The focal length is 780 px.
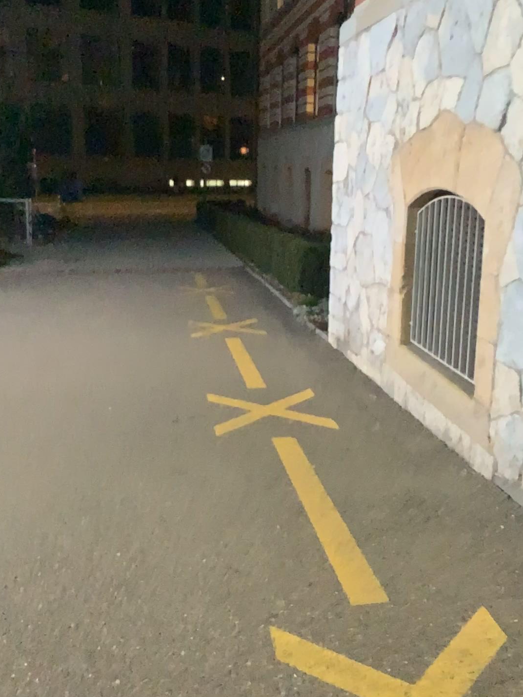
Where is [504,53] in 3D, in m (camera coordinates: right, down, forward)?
(1.16, -1.41, 3.65)

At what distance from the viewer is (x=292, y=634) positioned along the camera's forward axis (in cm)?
275

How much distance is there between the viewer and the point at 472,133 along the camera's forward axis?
417cm

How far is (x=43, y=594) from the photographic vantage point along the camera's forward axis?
10.0ft

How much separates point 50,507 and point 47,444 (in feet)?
2.99

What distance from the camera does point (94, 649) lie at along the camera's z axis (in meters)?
2.69

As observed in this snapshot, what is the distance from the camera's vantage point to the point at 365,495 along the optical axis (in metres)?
3.97

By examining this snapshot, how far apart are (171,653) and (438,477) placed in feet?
6.58

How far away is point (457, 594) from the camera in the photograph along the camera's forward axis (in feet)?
9.81

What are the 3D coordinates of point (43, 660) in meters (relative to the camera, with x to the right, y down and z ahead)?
(-0.72, 1.03, 2.63)

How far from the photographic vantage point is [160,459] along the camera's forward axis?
14.9 ft

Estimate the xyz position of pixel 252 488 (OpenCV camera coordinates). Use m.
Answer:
(-0.05, 0.73, 4.10)

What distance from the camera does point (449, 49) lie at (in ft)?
14.2

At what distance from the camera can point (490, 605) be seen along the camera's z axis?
115 inches

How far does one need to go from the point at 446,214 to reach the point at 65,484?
107 inches
